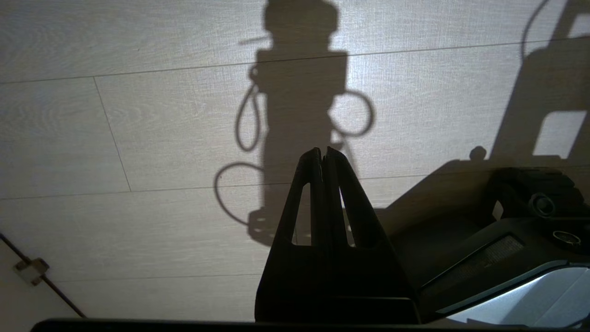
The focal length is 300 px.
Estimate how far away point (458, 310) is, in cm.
29.8
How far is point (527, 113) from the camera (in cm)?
45.3
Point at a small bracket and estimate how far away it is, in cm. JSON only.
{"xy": [30, 269], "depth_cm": 57.9}
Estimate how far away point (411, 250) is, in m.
0.47
